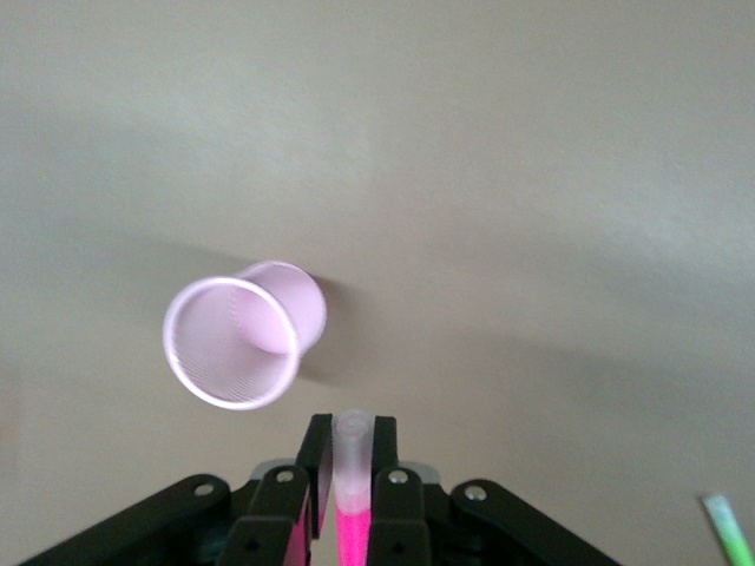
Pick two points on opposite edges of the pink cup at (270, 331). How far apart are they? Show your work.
Real size ≈ 12.2 cm
Edge pixels: (169, 361), (326, 315)
Size in the image = √((326 − 169)² + (361 − 315)²) = 164 px
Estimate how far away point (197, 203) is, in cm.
37.4
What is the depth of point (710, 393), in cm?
36.0
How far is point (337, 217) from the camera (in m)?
0.363
